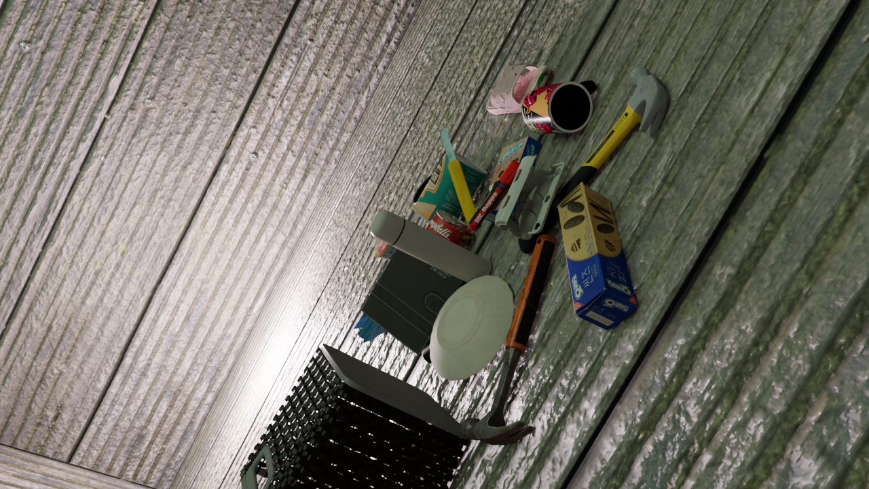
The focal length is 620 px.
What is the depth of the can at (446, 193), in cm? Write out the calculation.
Opposite edges: (467, 159), (428, 220)
Real size across the view ≈ 15.2 cm
Apparent size = √((467 - 428)² + (220 - 159)²) = 72 px
Depth = focal length × real size / apparent size = 620 × 15.2 / 72 = 130.9 cm
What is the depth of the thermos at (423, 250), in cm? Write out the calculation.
Opposite edges: (373, 217), (488, 274)
Real size across the view ≈ 22.2 cm
Apparent size = √((488 - 373)² + (274 - 217)²) = 128 px
Depth = focal length × real size / apparent size = 620 × 22.2 / 128 = 107.5 cm
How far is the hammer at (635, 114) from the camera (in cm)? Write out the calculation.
Opposite edges: (649, 71), (526, 253)
Real size across the view ≈ 33.0 cm
Apparent size = √((649 - 526)² + (253 - 71)²) = 220 px
Depth = focal length × real size / apparent size = 620 × 33.0 / 220 = 93.0 cm
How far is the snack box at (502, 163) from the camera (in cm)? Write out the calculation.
Opposite edges: (537, 140), (486, 219)
Real size across the view ≈ 17.4 cm
Apparent size = √((537 - 486)² + (219 - 140)²) = 94 px
Depth = focal length × real size / apparent size = 620 × 17.4 / 94 = 114.8 cm
